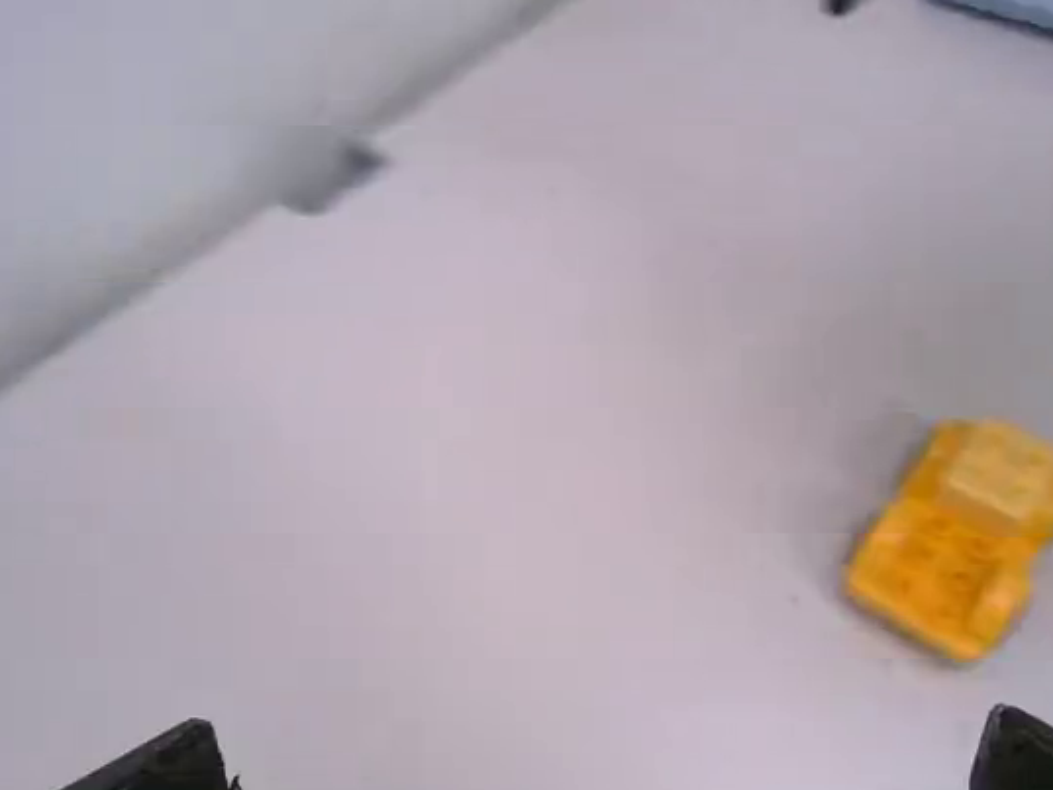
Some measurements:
Question: How long is the vehicle at (953, 538), as best you can tell? No need to be exact.
Answer: About 0.09 m

Question: Looking at this photo, what's the depth of the vehicle at (953, 538)? No need to be exact.
Answer: About 0.29 m

